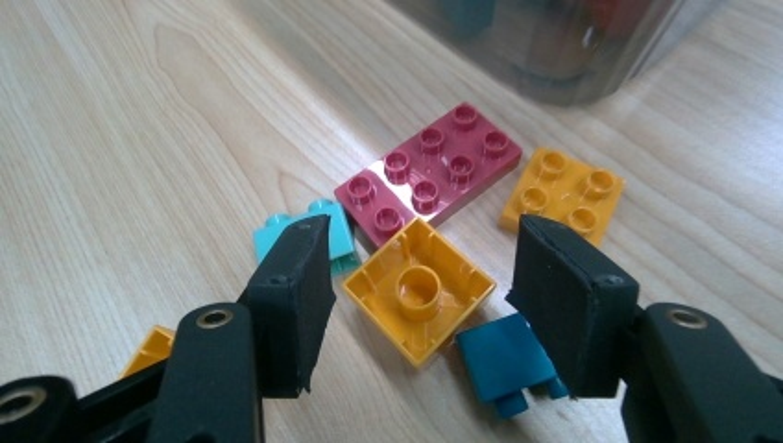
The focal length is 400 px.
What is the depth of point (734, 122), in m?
0.151
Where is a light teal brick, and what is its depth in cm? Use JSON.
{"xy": [340, 237], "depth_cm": 12.9}
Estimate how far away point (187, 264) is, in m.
0.149
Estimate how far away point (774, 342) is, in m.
0.118
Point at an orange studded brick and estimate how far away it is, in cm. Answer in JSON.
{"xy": [562, 194], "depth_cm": 13.6}
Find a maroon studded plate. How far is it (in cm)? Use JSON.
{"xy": [429, 174], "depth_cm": 14.3}
